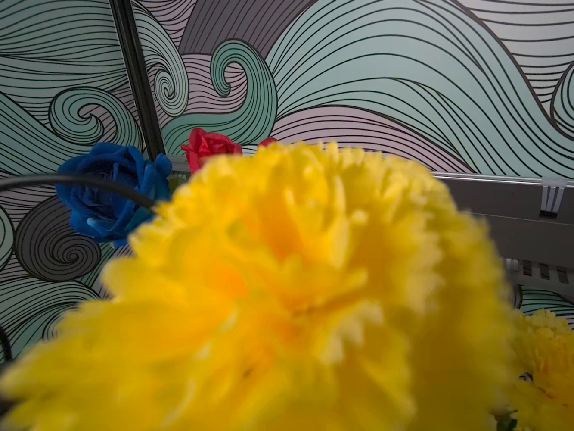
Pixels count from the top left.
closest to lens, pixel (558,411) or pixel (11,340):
Pixel (558,411)
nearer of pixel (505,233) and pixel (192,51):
Pixel (505,233)
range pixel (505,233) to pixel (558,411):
160 mm
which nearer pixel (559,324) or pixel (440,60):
Pixel (559,324)
